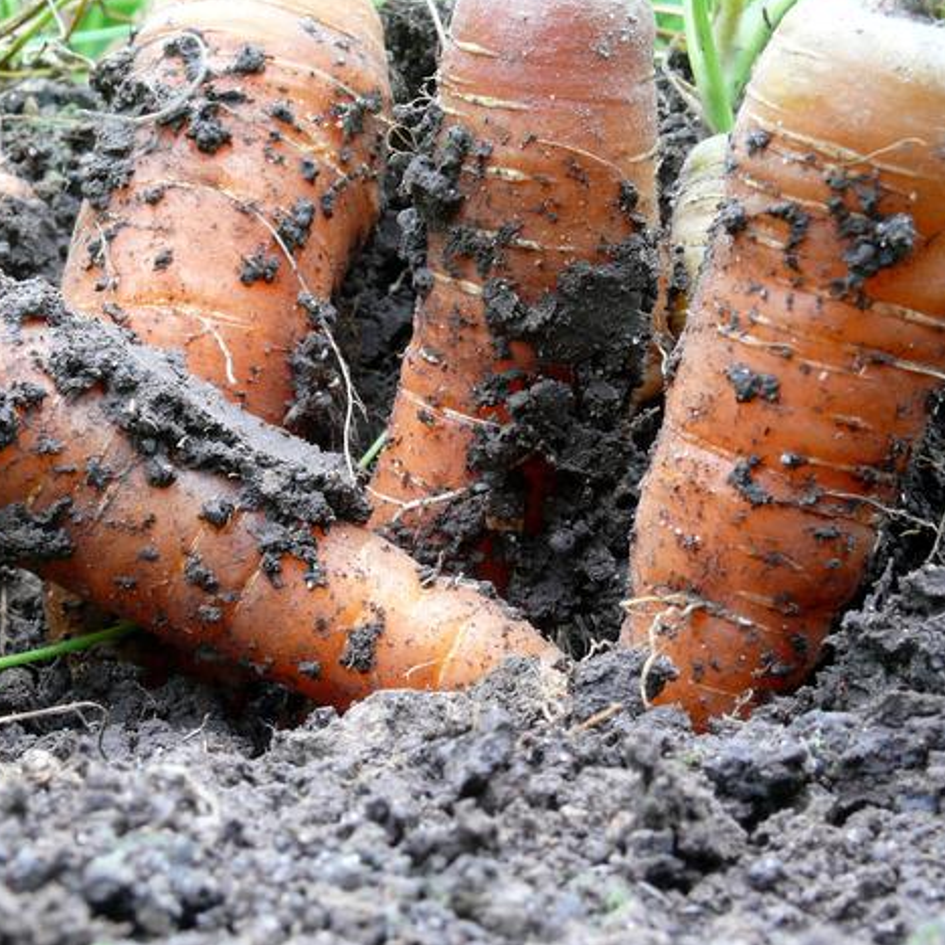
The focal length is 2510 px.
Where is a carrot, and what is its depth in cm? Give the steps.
Position in the image: (816, 336)
Endpoints: (695, 719), (919, 3)
Size in pixels = √((919 - 695)² + (719 - 3)²) = 750 px
Physical size ≈ 11.9 cm
Distance from the camera = focal length · physical size / size in pixels = 2510 · 11.9 / 750 = 39.8 cm
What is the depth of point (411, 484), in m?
0.45
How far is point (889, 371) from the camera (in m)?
0.40
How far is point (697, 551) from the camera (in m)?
0.41
